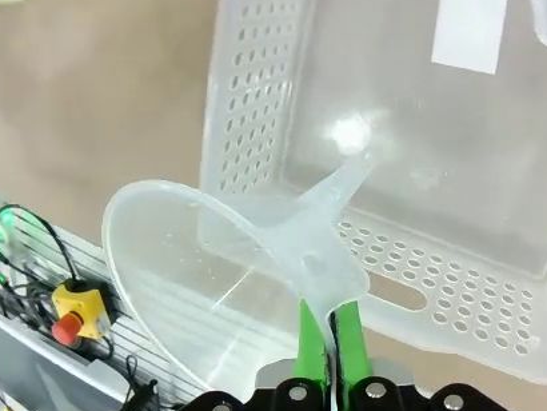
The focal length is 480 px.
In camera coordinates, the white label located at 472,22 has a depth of 23.1 cm.
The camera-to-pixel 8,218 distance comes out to 76.9 cm.
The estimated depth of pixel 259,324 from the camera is 18.9 cm.
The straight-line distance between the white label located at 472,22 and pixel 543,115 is 6.4 cm.
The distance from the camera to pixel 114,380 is 77.4 cm.
